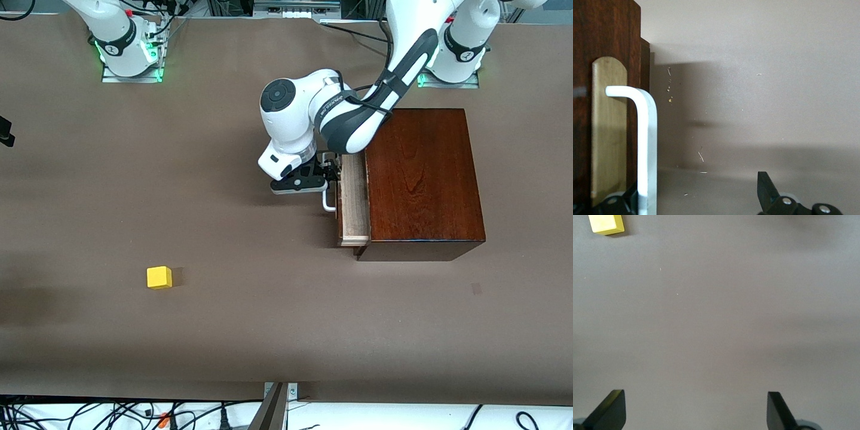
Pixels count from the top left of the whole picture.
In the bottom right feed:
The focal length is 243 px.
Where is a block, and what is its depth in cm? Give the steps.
Pixel: (605, 219)
Edges: (590, 223), (621, 216)
Apparent size = sqrt((621 - 590)**2 + (223 - 216)**2) = 32 px
Physical size ~ 6.6 cm
Depth = focal length * physical size / apparent size = 243 * 6.6 / 32 = 50.1 cm
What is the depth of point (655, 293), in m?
0.556
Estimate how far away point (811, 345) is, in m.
0.585
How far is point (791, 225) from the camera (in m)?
0.530
